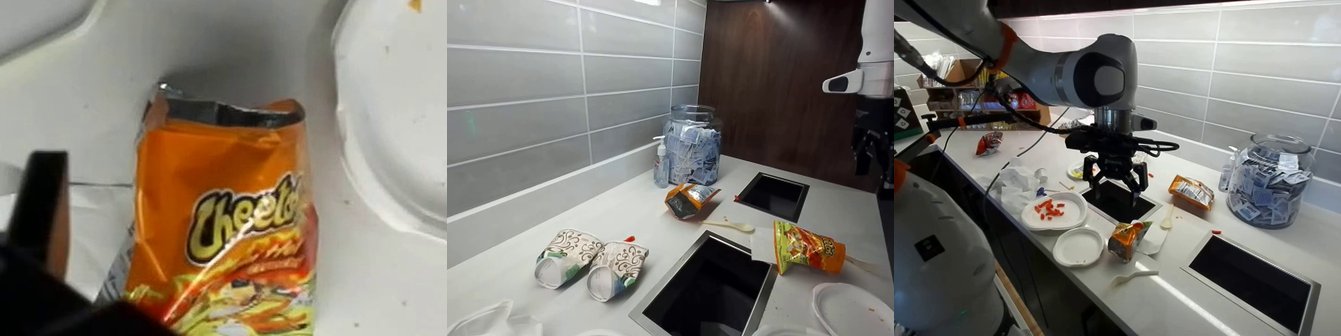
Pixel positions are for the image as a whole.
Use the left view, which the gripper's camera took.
The orange packet at pixel 227,218: less than 61 cm from camera?
=> Yes.
Say which is nearer to the lens: the spot at pixel 201,253 or the spot at pixel 371,213. Use a full sentence.
=> Of the spot at pixel 371,213 and the spot at pixel 201,253, the one nearer the lens is the spot at pixel 201,253.
What's the distance from my viewpoint to the spot at pixel 405,177 in centimeters? Use a full sentence.
=> The picture puts the spot at pixel 405,177 at a depth of 37.7 cm.
Work out how far the spot at pixel 75,311 is from the camera's viewpoint. Use centimeters. Use a full sentence.
=> The range from the camera to the spot at pixel 75,311 is 9.8 cm.
Please report the distance between the lens and the spot at pixel 324,84. Use centimeters. Use a full sentence.
=> By my estimate, the spot at pixel 324,84 is 36.8 cm from the camera.
How far off is the spot at pixel 210,158 from whoever took this picture in centimeters? Use a full sentence.
=> Measured from the camera, the spot at pixel 210,158 is 30.3 cm away.
